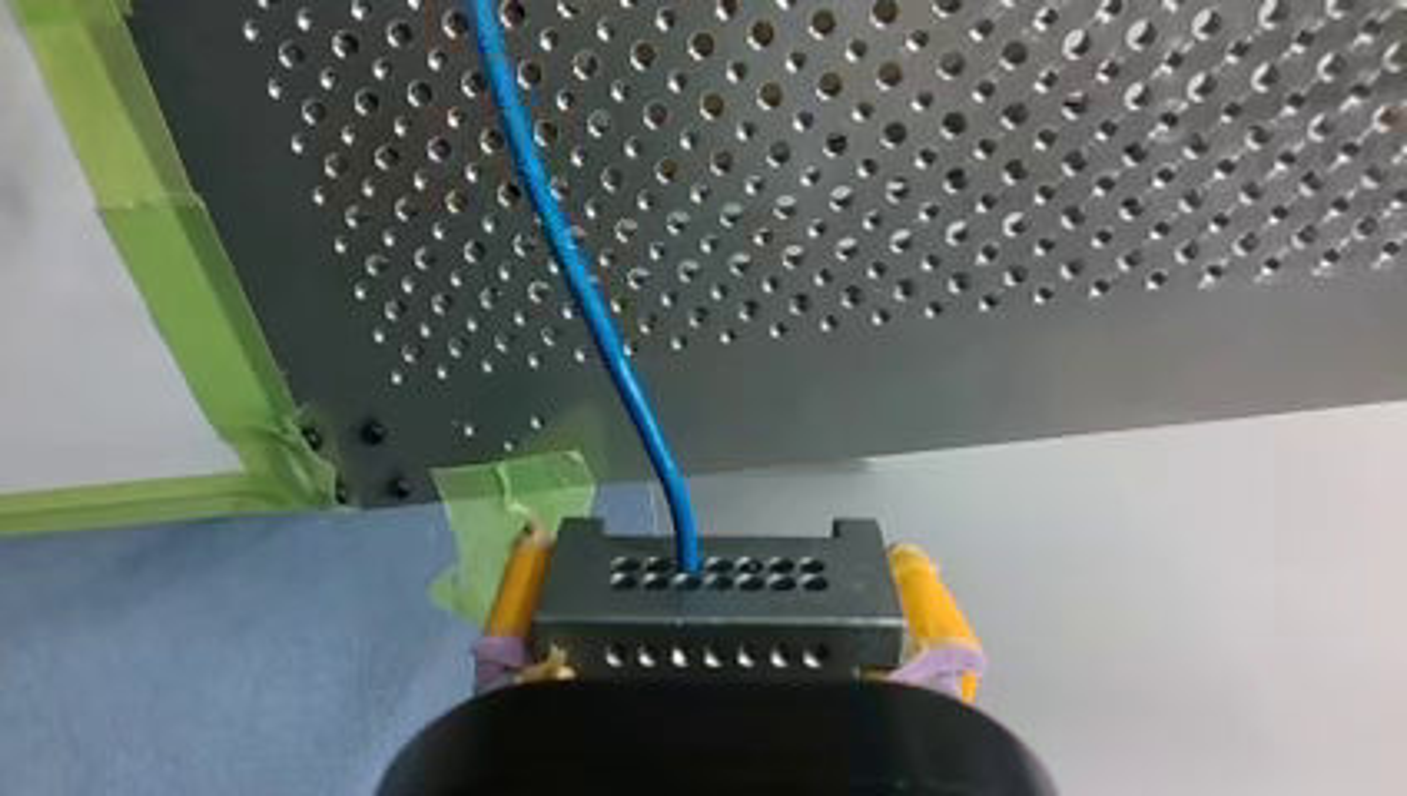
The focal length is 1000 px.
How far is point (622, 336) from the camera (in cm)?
40.2
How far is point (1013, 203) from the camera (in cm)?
35.9
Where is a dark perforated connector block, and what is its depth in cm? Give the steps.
Pixel: (721, 625)
Edges: (539, 600), (897, 600)
Size in pixels = 897 - 539 = 358 px
Real size ≈ 4.0 cm
Depth = focal length × real size / size in pixels = 1000 × 4.0 / 358 = 11.2 cm
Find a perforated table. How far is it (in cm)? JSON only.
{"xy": [997, 200], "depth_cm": 35.9}
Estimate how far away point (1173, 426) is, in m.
0.417
